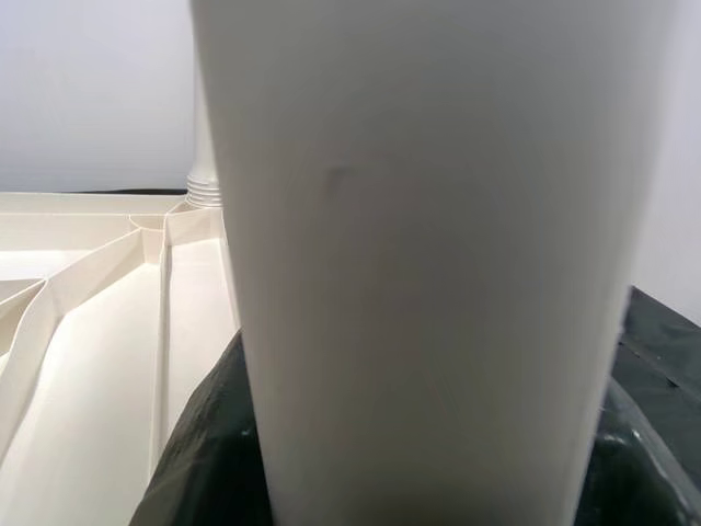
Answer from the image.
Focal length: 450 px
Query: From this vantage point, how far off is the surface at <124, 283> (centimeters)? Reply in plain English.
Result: The estimated depth of the surface at <124, 283> from the camera is 41.2 centimeters.
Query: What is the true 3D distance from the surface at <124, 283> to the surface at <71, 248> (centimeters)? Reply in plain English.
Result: The segment joining the surface at <124, 283> and the surface at <71, 248> has a length of 11.8 centimeters.
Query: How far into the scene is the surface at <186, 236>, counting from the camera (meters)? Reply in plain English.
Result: Seen from the camera, the surface at <186, 236> lies at a depth of 0.476 meters.
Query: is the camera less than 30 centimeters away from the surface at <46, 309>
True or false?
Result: False.
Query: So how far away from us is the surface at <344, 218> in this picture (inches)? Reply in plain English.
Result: The distance from the camera to the surface at <344, 218> is 2.0 inches.
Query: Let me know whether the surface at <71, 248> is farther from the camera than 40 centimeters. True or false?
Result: True.
